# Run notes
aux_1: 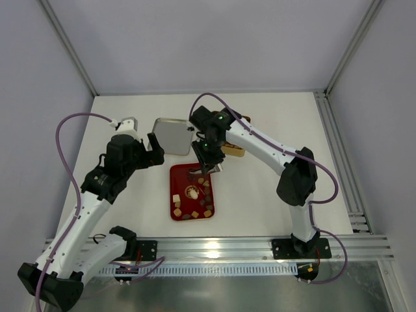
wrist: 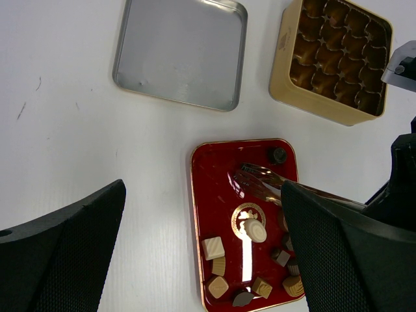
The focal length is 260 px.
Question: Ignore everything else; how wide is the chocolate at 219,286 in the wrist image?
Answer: 2.6cm

